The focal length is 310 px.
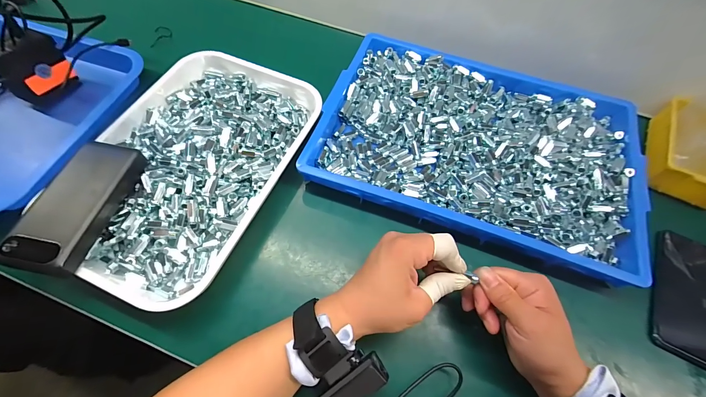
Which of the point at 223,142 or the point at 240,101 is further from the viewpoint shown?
the point at 240,101

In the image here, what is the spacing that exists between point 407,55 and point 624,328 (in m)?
0.466

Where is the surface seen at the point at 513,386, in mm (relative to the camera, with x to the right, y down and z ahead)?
(163, 191, 312)

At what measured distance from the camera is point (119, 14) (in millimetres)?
508

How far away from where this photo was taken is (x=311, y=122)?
0.426m

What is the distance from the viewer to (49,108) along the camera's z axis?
465 millimetres

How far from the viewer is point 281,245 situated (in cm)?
38.5

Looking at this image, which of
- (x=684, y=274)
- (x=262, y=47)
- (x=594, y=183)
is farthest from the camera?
(x=262, y=47)

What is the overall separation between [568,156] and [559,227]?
109 millimetres

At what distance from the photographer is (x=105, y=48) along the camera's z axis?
1.585 ft

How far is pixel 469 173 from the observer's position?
0.417 metres

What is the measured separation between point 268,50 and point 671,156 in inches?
27.55

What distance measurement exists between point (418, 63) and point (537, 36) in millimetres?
262

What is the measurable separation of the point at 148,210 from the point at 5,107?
0.337 meters

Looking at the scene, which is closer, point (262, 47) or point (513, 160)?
point (513, 160)

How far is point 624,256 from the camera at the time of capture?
14.15 inches

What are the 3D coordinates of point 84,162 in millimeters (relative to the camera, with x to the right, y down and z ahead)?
(-310, -41, 355)

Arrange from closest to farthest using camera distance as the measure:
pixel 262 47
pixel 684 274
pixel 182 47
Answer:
pixel 684 274 < pixel 182 47 < pixel 262 47

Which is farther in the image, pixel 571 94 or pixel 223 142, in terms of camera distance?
pixel 571 94

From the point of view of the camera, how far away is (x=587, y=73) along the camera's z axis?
54.1cm

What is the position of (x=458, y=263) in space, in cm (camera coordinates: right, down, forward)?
(9.9, 6.0, 28.9)

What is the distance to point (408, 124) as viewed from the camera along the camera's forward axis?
17.85 inches

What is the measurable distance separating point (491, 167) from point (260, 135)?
0.319 m
